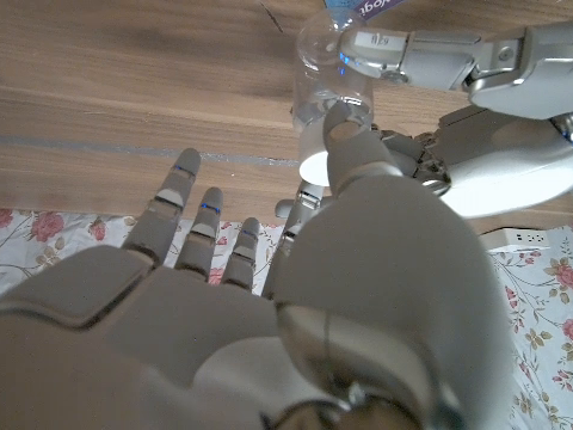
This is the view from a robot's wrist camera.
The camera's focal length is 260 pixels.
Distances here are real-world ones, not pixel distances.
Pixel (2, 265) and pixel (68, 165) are 30.4 centimetres apart.
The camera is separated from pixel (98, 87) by 25.5 centimetres.
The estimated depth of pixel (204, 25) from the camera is 21.4 centimetres.
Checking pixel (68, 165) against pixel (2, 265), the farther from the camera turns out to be pixel (2, 265).
